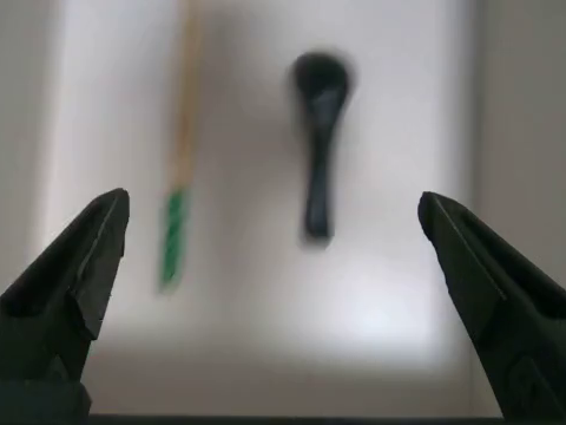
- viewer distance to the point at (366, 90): 12.0 inches
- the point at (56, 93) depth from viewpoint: 11.3 inches
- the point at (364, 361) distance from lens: 11.6 inches
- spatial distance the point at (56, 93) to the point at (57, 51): 1.3 inches
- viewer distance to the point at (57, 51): 11.0 inches
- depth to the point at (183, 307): 11.3 inches
